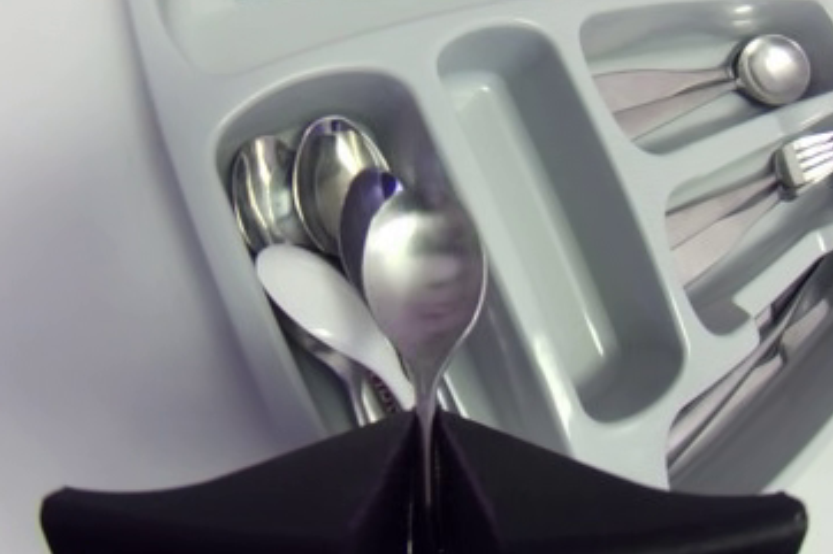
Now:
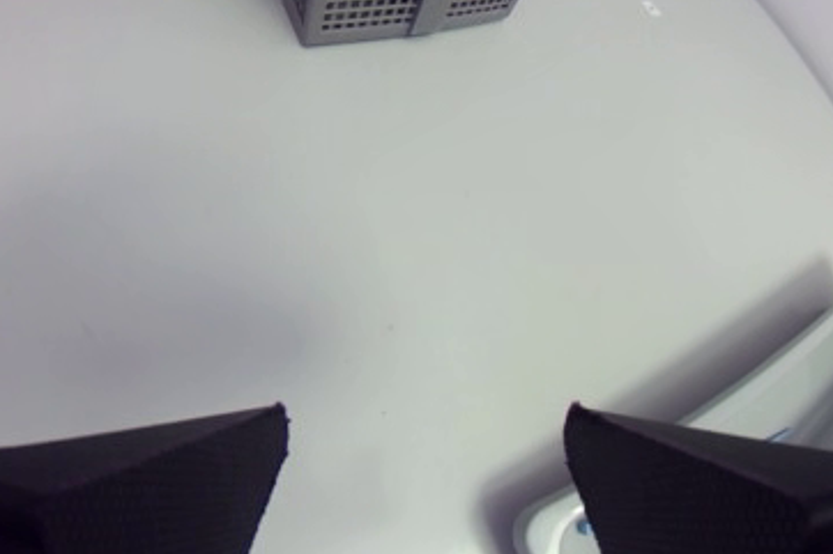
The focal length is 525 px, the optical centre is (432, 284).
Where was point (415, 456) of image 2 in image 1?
out of view
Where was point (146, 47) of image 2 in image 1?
out of view
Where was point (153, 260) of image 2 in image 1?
out of view
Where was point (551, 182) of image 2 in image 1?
out of view
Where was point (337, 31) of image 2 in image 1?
out of view
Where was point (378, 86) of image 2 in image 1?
out of view
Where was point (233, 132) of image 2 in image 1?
out of view
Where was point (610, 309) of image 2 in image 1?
out of view
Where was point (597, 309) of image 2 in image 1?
out of view
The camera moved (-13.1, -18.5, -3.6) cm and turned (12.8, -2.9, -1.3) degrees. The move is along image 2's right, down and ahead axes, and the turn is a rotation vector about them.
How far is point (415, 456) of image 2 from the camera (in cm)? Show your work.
Same point in image 1: out of view, so can't triangulate
Depth ≈ 21.5 cm
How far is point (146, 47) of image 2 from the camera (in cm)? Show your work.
Same point in image 1: out of view, so can't triangulate
Depth ≈ 24.1 cm
